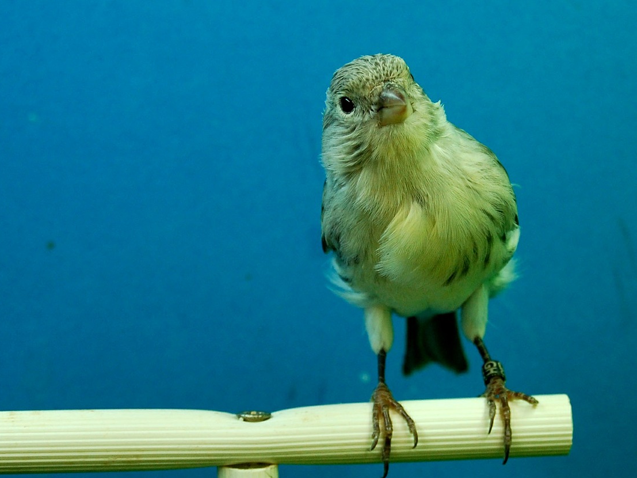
The Euclidean distance from the horizontal wooden dowel near column 243, row 439 to the surface at column 195, row 425 measures 1.0 cm.
The Euclidean distance from the pale yellow bird near column 416, row 228 to the surface at column 48, row 446 measures 9.4 cm.
The Euclidean distance from the surface at column 266, row 23 to the surface at column 244, row 58 measures 1.2 cm.
The pale yellow bird near column 416, row 228 lies at roughly 27.2 cm from the camera.
Seen from the camera, the horizontal wooden dowel lies at a depth of 24.2 cm.
